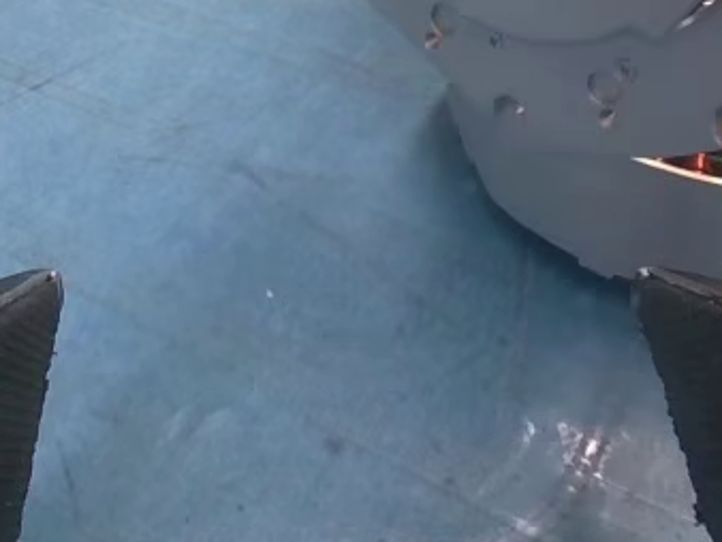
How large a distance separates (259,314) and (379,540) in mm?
44

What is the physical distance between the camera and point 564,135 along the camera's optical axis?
0.126 meters

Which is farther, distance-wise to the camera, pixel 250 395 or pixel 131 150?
pixel 131 150

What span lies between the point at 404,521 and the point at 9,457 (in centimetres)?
5.9

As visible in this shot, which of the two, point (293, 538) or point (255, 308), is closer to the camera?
point (293, 538)

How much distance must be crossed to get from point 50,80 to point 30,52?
0.013 metres

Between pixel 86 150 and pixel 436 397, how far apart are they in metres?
0.090

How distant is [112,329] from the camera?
5.58 inches

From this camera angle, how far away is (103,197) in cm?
16.3

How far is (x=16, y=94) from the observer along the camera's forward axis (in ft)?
0.603

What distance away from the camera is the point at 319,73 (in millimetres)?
192

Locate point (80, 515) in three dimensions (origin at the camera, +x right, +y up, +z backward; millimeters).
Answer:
(-41, -36, -120)

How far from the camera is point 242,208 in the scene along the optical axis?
16.3 centimetres

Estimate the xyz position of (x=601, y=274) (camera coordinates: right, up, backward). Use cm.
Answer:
(3.9, 0.0, -14.4)

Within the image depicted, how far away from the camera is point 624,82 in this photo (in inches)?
4.43

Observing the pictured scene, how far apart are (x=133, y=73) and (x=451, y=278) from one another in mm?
91

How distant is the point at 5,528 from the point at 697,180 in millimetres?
99

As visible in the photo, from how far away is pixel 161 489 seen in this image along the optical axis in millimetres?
124

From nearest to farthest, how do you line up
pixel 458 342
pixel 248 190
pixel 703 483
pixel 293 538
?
pixel 703 483
pixel 293 538
pixel 458 342
pixel 248 190

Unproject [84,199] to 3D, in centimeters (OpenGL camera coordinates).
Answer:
(-5.5, 1.4, -16.2)

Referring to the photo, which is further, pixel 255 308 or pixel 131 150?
pixel 131 150

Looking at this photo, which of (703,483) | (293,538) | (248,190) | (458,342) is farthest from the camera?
(248,190)

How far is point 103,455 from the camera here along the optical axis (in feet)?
0.415
